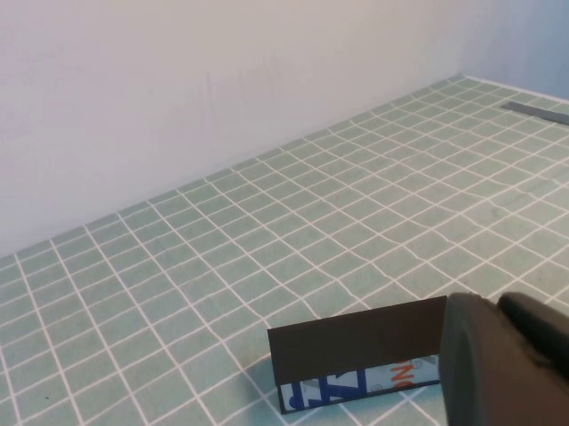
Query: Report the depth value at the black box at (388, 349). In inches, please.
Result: 18 inches
